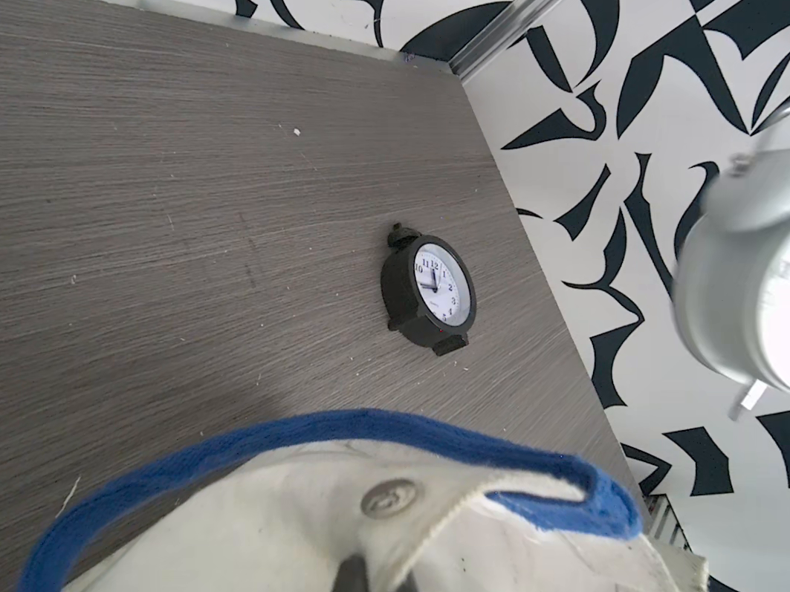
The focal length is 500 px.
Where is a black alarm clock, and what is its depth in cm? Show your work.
Position in the image: (429, 296)
Endpoints: (408, 339), (445, 242)
Size in the image = sqrt((445 - 408)^2 + (339 - 242)^2) = 104 px
True size ≈ 10.8 cm
Depth = focal length * true size / size in the image = 500 * 10.8 / 104 = 51.9 cm
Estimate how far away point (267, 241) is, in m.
0.432
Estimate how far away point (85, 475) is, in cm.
28.6
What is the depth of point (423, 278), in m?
0.489
